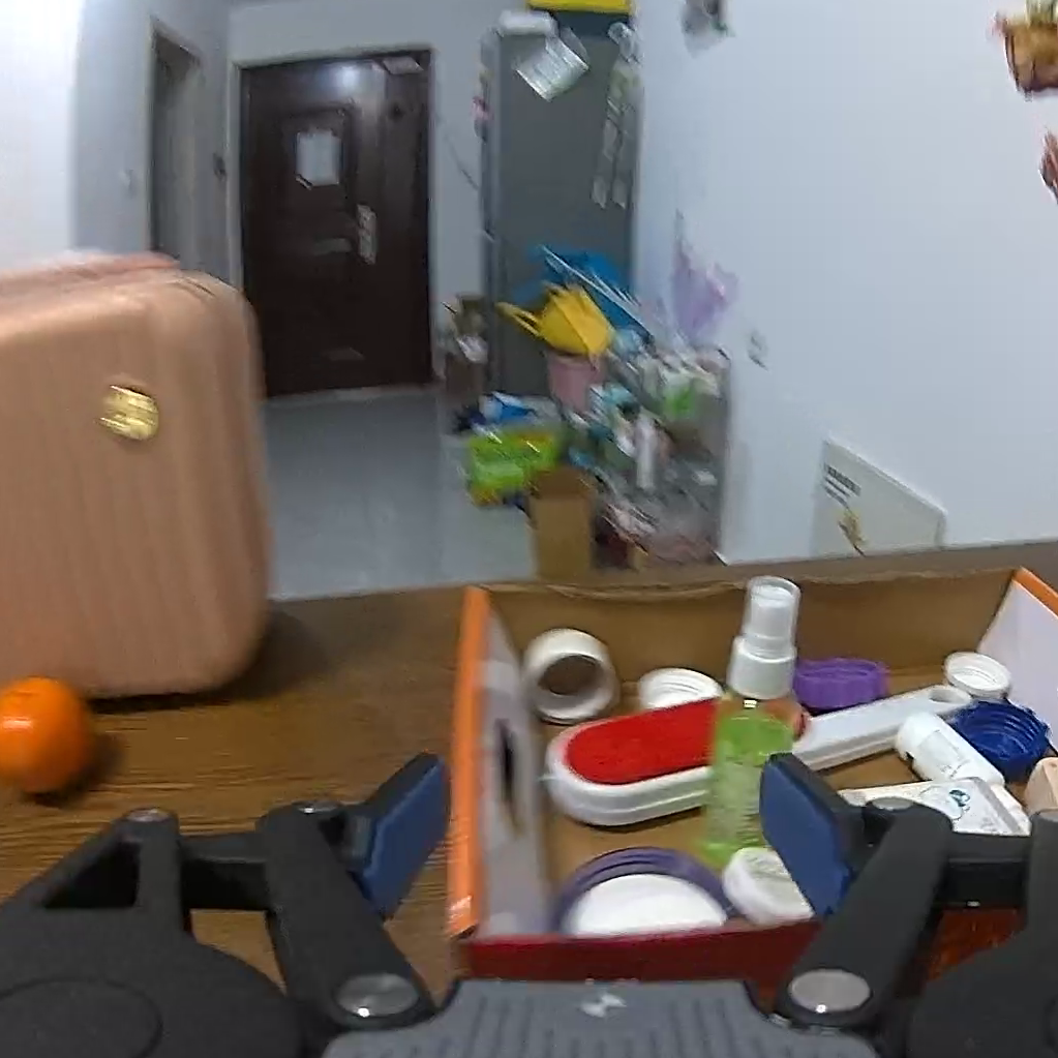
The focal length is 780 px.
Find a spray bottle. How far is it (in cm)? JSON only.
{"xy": [756, 726], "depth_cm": 28.1}
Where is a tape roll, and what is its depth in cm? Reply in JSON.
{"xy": [572, 684], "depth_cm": 40.8}
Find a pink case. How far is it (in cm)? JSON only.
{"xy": [38, 479], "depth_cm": 32.0}
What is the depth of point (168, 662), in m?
0.384
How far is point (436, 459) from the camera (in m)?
3.276
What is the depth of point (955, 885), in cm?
8.7
